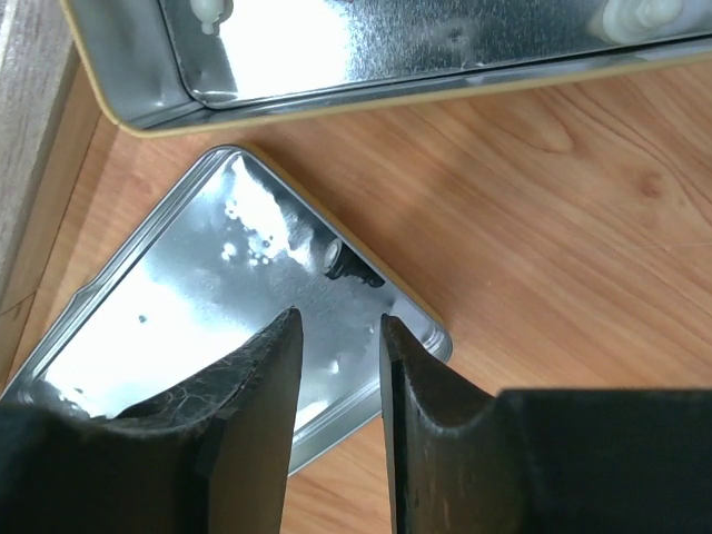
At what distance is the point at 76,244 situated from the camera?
0.20m

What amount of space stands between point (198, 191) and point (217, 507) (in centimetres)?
13.4

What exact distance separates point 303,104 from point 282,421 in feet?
0.29

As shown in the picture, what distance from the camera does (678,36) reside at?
13.7 cm

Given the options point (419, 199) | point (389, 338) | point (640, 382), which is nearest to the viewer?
point (389, 338)

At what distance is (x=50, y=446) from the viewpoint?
3.5 cm

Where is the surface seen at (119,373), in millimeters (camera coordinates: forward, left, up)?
(221, 110, -49)

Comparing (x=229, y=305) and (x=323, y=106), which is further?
(x=229, y=305)

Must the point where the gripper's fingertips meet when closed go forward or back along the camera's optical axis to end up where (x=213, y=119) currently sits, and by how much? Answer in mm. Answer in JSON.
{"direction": "back", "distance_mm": 20}

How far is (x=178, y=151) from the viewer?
17.4cm

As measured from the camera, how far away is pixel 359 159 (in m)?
0.17

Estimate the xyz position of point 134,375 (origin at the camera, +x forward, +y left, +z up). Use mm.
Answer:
(222, 103, -50)

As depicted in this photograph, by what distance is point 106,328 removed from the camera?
210 mm

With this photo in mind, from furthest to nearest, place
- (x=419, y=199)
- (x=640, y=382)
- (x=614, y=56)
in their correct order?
(x=640, y=382) > (x=419, y=199) > (x=614, y=56)

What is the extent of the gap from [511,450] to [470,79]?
13.5cm

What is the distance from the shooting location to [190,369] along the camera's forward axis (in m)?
0.21

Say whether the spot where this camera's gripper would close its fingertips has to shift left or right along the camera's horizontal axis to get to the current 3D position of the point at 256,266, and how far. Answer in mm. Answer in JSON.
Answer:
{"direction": "left", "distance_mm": 34}

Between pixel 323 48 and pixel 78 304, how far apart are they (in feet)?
0.49

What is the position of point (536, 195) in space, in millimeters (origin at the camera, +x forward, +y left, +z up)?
(167, -63, 25)

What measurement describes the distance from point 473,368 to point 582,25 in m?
0.13

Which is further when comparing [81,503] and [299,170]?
[299,170]

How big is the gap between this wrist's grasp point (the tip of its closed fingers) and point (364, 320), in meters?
0.05

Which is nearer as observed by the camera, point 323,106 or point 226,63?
point 323,106

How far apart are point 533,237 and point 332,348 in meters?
0.09

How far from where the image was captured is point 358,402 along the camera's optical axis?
0.21 metres

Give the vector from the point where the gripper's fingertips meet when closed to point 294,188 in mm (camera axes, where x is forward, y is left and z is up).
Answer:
(23, 17, 45)

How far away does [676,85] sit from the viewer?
0.481ft
